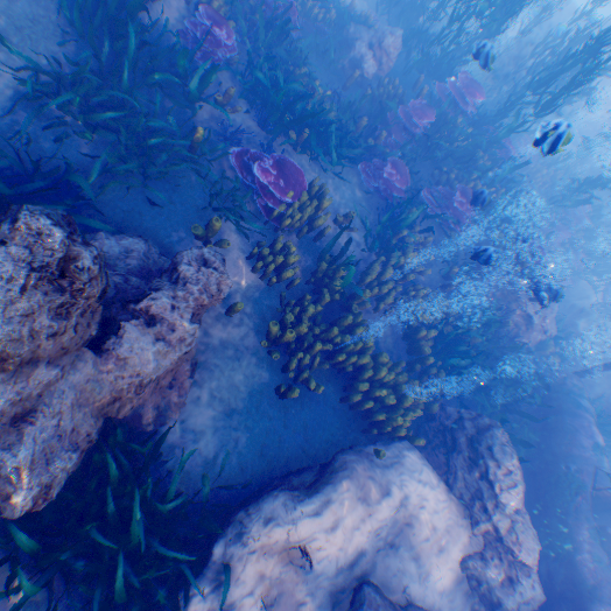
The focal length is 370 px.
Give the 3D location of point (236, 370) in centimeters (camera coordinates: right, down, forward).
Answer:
(-109, 99, 587)

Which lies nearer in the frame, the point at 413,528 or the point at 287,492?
the point at 287,492

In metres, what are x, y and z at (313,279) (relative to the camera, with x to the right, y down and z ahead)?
(0.13, -0.53, 7.21)

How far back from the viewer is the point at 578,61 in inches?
386

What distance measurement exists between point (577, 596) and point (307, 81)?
37.7 feet

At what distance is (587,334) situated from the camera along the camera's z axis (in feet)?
42.4

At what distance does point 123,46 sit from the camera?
6.27 metres

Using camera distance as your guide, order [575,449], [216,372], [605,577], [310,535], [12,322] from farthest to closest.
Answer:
[575,449], [605,577], [216,372], [310,535], [12,322]

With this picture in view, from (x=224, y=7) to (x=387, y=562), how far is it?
1081cm

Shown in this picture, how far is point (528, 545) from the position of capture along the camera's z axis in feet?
21.0

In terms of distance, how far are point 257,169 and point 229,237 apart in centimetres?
134

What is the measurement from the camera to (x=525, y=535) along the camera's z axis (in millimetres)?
6452

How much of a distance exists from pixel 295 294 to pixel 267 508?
3530mm

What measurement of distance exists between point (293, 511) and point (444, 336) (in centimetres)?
506

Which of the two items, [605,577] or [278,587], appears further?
[605,577]

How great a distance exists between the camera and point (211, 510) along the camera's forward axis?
16.0ft

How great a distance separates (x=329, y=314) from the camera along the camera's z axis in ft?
24.0

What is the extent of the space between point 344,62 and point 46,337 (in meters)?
11.2

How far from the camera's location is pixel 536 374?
901 cm

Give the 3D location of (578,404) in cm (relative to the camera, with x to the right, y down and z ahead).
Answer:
(652, 232, 936)

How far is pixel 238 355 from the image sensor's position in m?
5.97

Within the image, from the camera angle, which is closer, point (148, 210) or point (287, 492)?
point (287, 492)

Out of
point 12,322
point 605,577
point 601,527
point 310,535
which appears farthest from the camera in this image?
point 601,527
